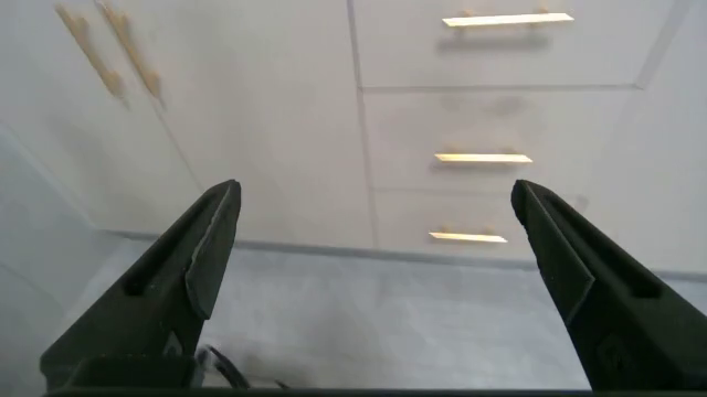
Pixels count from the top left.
Query: Not the pixel distance, the real one: how far is the point at (32, 150) from the point at (586, 27), in centimeters?
Result: 110.6 cm or so.
Query: Not the pixel distance, the real one: how far is the point at (99, 214) from the point at (407, 336), in centimeters?
Result: 86.8 cm or so.
Query: Not the pixel distance, the real one: how far is the point at (398, 343) from the point at (505, 301), in centimeters?
Result: 27.2 cm or so.
Query: Guess how far the point at (407, 336) is from the lens. Measure in centimeters.
Result: Its depth is about 80.7 cm.
Query: Would you say the point at (586, 27) or the point at (99, 214) is farther from the camera?
Result: The farther one is the point at (99, 214).
Query: Say the depth of the point at (32, 150). Measure in centimeters.
Result: About 82.0 cm from the camera.
Query: Find the distance between the point at (505, 301) and the camera. Measure in centimeters.
Result: 84.1 cm from the camera.
